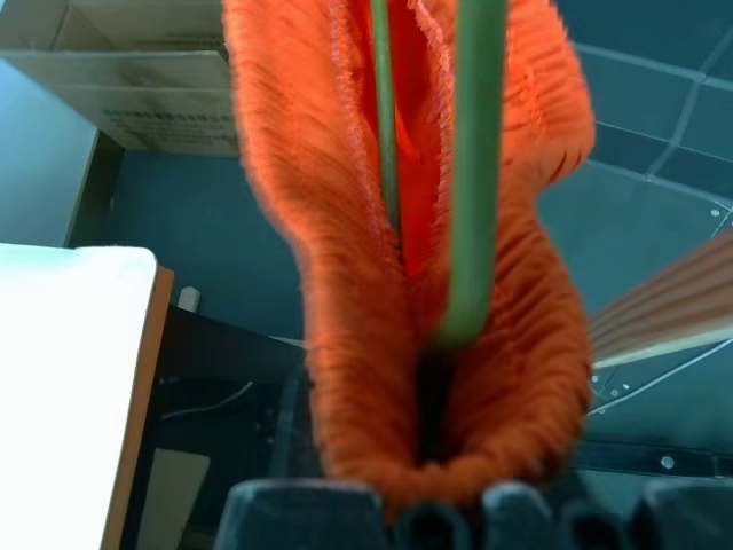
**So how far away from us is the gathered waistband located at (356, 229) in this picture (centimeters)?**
About 10.8 cm

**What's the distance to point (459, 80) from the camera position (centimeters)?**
About 7.8 cm

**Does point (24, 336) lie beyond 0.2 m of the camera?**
Yes

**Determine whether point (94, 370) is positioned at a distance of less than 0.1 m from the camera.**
No

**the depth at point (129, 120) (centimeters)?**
About 93.3 cm

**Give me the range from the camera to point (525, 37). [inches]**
About 4.5 in

